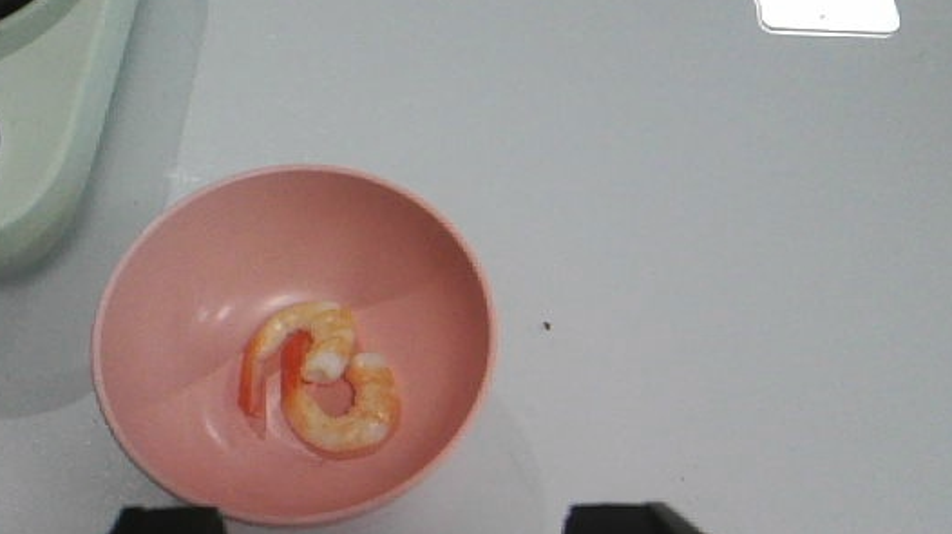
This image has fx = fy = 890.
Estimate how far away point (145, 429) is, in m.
0.298
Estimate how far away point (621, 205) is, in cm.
39.2
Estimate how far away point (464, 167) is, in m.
0.402
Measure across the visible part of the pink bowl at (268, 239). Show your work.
Physical span ≈ 13.2 cm
Edge pixels: (93, 345), (493, 345)
Span in the image = 493 − 93 = 400 px
